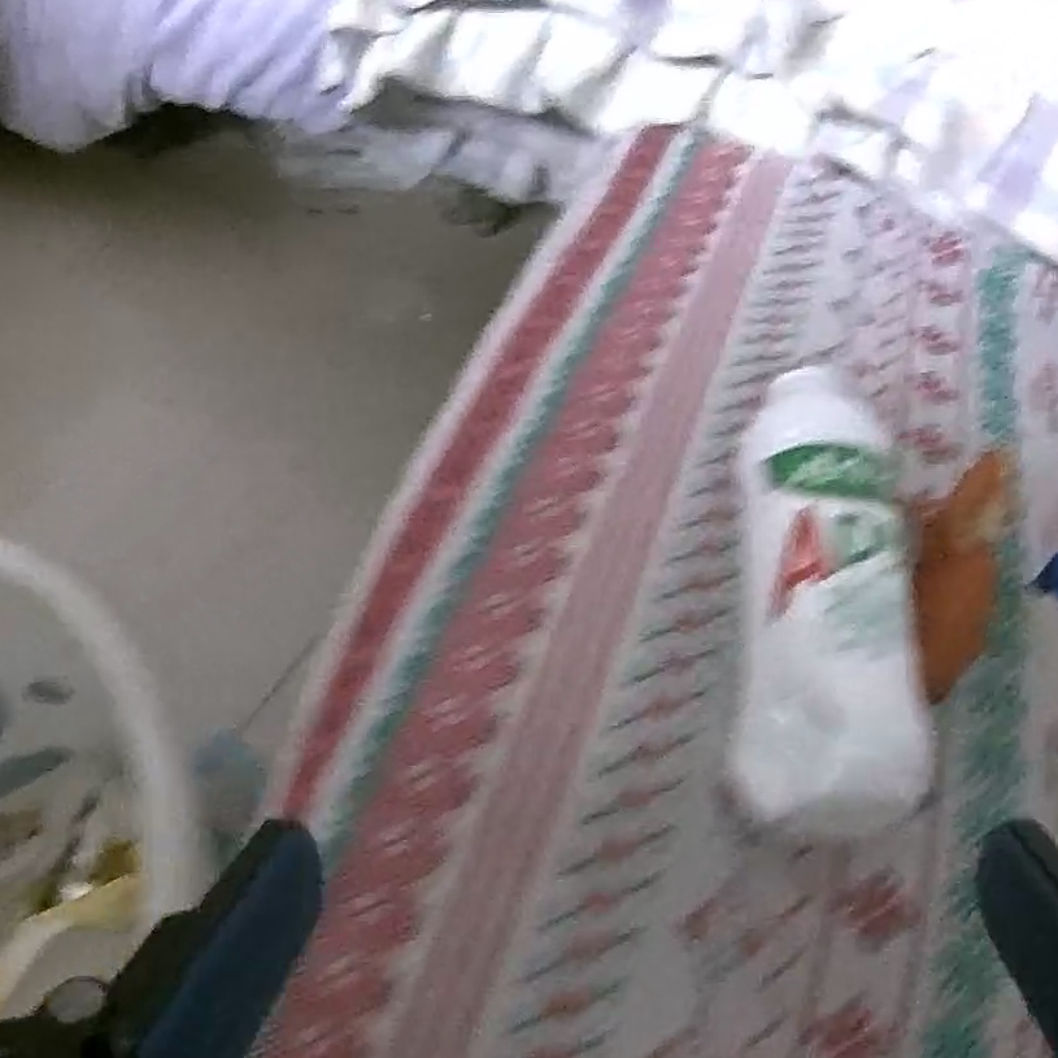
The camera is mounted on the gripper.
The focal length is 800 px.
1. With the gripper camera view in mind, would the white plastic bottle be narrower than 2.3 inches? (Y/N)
Y.
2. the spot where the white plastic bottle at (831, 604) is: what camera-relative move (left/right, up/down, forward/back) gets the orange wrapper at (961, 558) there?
1.6 inches to the left, 0.4 inches down, 1.4 inches back.
